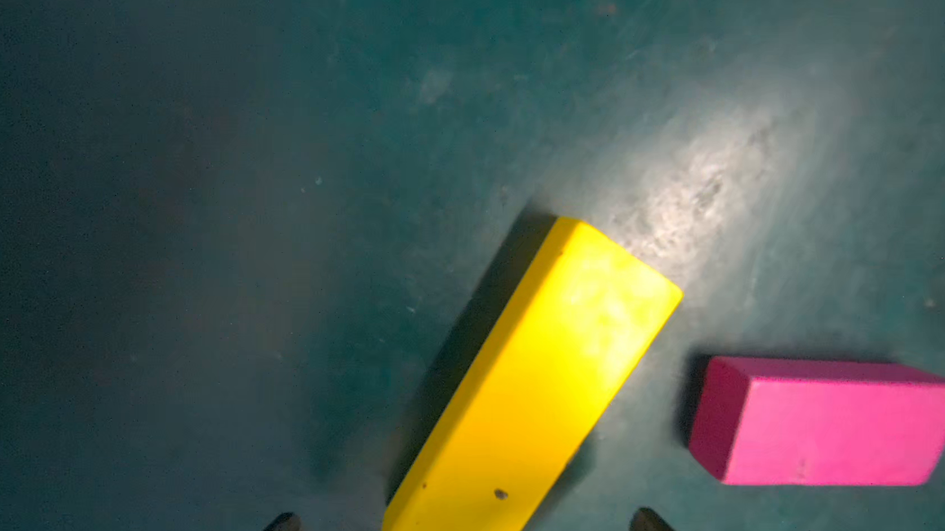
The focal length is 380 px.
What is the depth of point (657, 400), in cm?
10.7
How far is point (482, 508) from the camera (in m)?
0.090
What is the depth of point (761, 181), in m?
0.092
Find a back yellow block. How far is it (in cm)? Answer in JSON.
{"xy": [590, 305], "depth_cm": 7.8}
